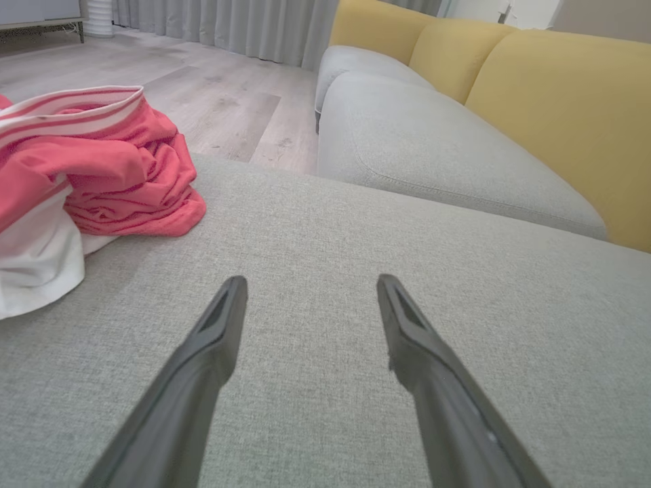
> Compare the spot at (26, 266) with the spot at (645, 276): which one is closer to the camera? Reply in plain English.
Of the spot at (26, 266) and the spot at (645, 276), the shallower in depth is the spot at (26, 266).
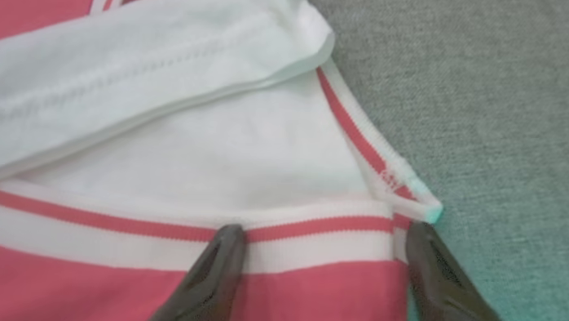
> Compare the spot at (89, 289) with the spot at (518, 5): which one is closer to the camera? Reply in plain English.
Of the spot at (89, 289) and the spot at (518, 5), the shallower in depth is the spot at (89, 289).
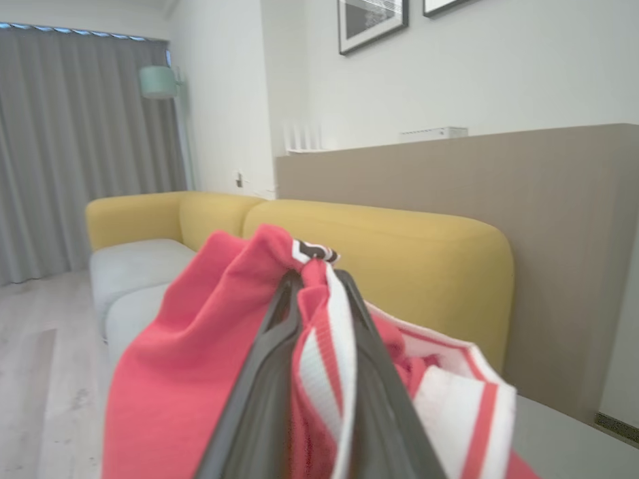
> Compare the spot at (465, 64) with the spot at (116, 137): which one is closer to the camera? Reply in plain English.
Of the spot at (465, 64) and the spot at (116, 137), the shallower in depth is the spot at (465, 64).
